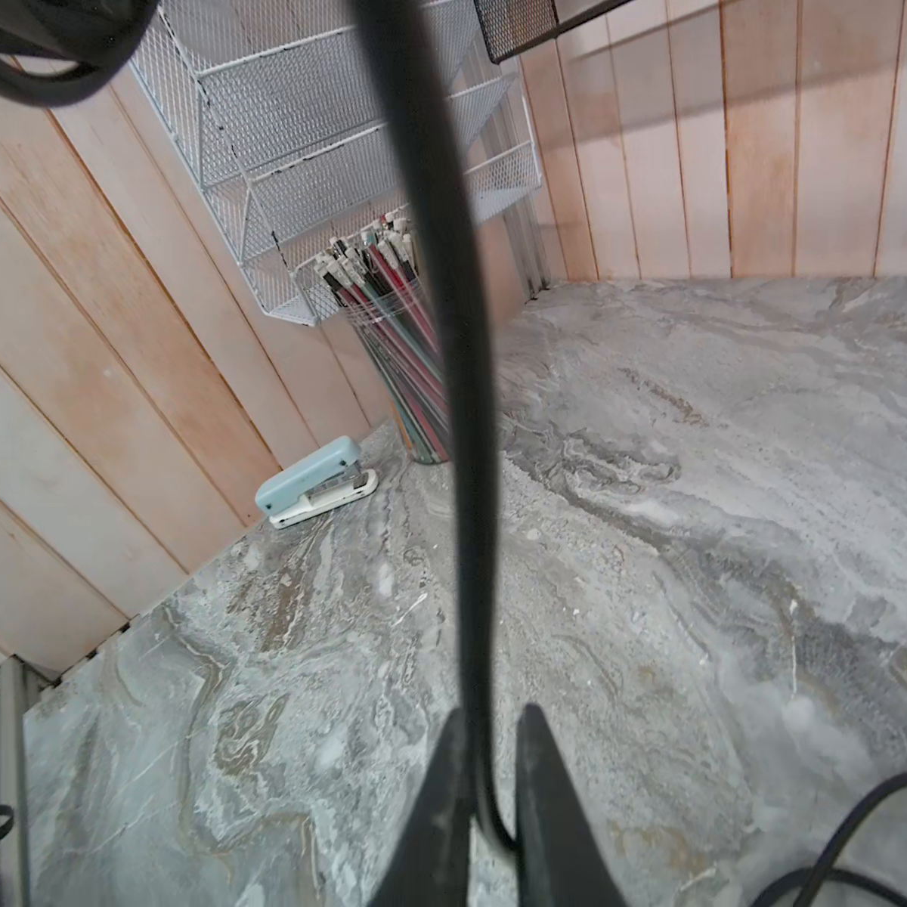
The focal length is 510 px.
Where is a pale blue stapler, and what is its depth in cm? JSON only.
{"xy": [327, 480], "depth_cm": 44.9}
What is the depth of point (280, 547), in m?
0.447
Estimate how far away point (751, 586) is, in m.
0.272
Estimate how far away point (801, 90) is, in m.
0.461
